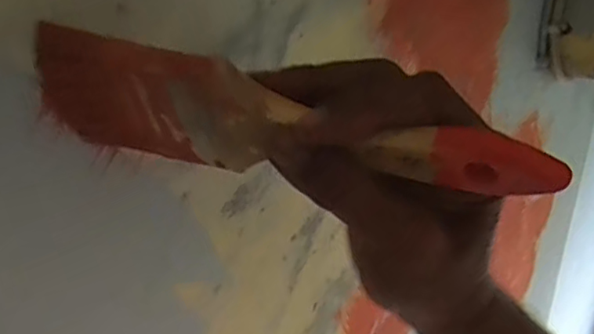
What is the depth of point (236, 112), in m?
0.232
